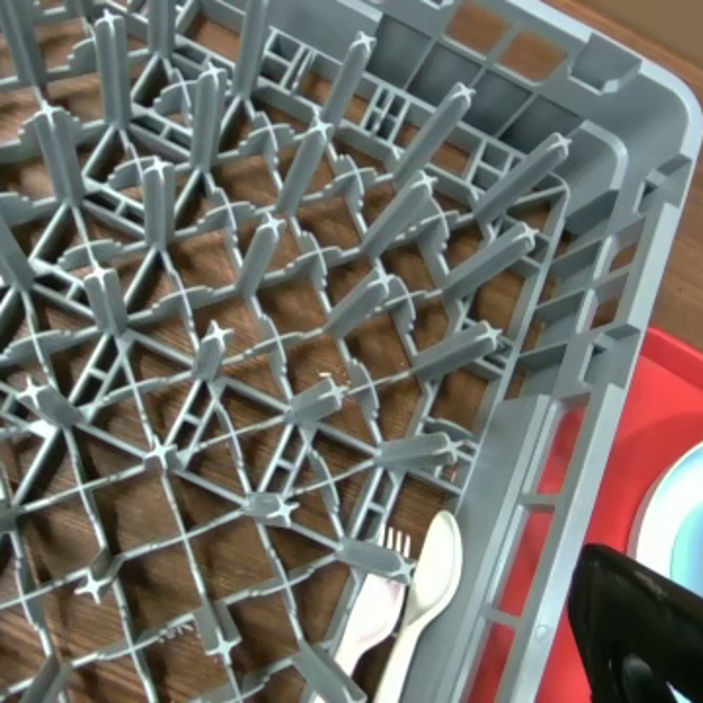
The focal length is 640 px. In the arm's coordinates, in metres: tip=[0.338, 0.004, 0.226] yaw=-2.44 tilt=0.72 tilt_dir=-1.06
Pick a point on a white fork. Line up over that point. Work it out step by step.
White fork: pixel (381, 594)
Spot straight below the gripper: (191, 531)
Offset right in the image ≈ 0.093 m
Offset up in the image ≈ -0.028 m
Image right, in the arm's axes = (cos(yaw), sin(yaw)) = (cos(-2.44), sin(-2.44)) = (-0.764, -0.645)
Image up, in the arm's axes = (-sin(yaw), cos(yaw)) = (0.645, -0.764)
Move = offset right * image right + offset up * image up = 0.093 * (-0.764, -0.645) + (-0.028) * (0.645, -0.764) = (-0.089, -0.039) m
Goal = tip + move = (0.338, 0.004) + (-0.089, -0.039) = (0.249, -0.035) m
Length of the move = sqrt((-0.089)^2 + (-0.039)^2) = 0.097 m
Already lined up (within 0.02 m)? 0.097 >= 0.02, so no
